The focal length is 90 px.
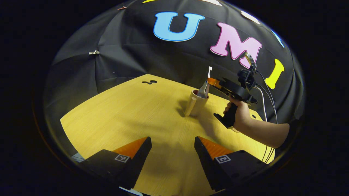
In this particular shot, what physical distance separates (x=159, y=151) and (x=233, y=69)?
2.018 feet

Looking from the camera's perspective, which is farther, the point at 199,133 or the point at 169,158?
the point at 199,133

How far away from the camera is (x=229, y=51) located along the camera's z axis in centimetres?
36.7

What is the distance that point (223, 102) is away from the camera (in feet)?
1.79

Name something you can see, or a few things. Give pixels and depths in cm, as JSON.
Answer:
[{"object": "toothpaste", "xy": [203, 91], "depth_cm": 32.3}, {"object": "worktop", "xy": [122, 116], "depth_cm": 26.1}, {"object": "cup", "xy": [196, 104], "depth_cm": 32.6}]

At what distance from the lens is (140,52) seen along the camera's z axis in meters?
0.55

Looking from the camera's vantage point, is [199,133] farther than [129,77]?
No

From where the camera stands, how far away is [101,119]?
0.22 meters

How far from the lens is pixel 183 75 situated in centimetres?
60.1

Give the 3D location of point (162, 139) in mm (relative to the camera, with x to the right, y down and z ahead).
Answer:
(-33, 130, 229)

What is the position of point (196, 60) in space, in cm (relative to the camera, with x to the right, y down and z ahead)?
(14.1, -28.9, 49.3)

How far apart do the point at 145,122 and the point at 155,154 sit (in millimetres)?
128

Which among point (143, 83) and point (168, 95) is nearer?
point (168, 95)

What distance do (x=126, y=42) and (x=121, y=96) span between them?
0.54m

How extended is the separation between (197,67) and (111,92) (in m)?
0.54

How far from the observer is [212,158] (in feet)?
0.24

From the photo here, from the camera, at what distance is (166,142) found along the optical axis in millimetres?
223

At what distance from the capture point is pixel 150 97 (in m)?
0.41
